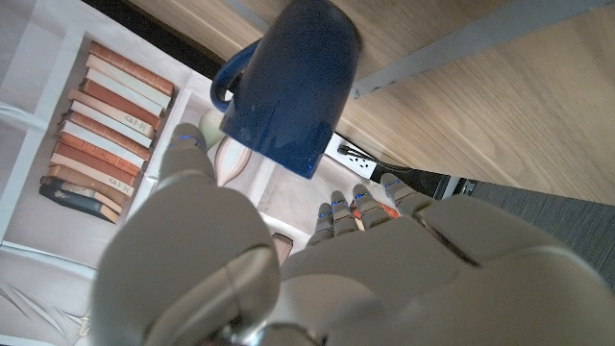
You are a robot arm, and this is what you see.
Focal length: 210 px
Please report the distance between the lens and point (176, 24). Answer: 33.9 cm from the camera.
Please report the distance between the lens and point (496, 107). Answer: 14.9 cm from the camera.
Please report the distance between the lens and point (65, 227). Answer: 37.5 cm from the camera.
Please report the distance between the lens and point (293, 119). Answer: 14.0 cm from the camera.
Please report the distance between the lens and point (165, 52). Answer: 37.0 cm from the camera.
